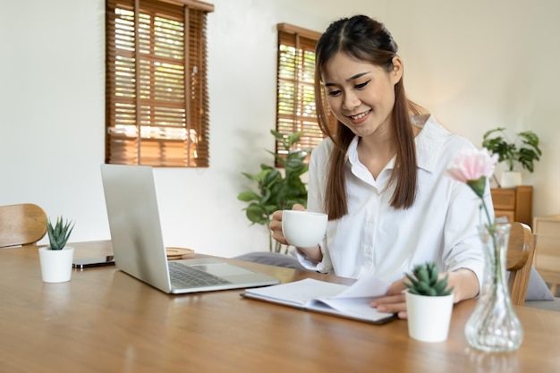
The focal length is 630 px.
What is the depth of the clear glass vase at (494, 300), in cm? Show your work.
Edge pixels: (495, 224), (495, 352)
Actual size ~ 16.8 cm
Size in pixels = 352 - 224 = 128 px
Depth = focal length * actual size / size in pixels = 630 * 16.8 / 128 = 82.7 cm
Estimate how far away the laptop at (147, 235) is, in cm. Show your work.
Edge pixels: (102, 164), (241, 288)
Actual size ~ 38.8 cm
Size in pixels = sqrt((241 - 102)**2 + (288 - 164)**2) = 186 px
Depth = focal length * actual size / size in pixels = 630 * 38.8 / 186 = 131.4 cm
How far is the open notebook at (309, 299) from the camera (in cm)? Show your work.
Edge pixels: (245, 291), (394, 315)
Actual size ~ 26.1 cm
Size in pixels = sqrt((394 - 245)**2 + (315 - 291)**2) = 151 px
Depth = focal length * actual size / size in pixels = 630 * 26.1 / 151 = 108.9 cm
